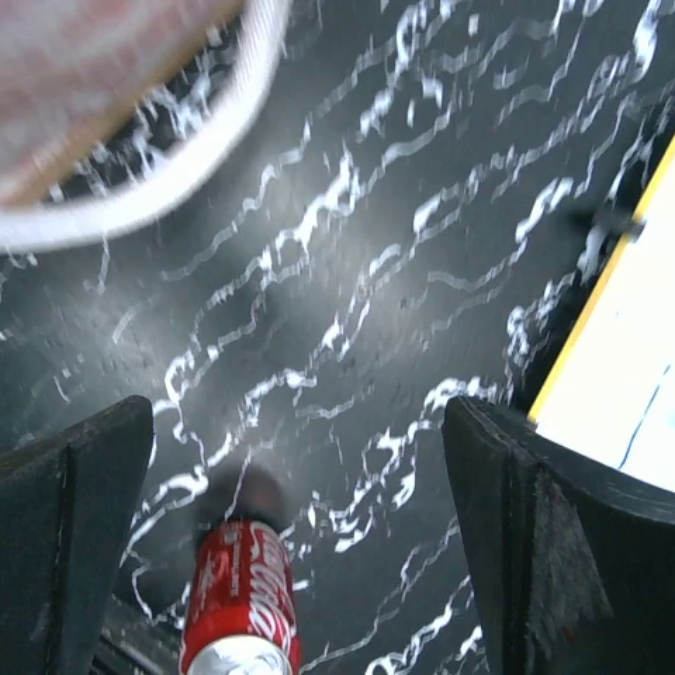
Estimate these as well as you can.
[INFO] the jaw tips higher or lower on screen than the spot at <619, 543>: higher
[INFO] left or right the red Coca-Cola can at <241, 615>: left
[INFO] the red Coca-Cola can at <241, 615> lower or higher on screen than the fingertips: lower
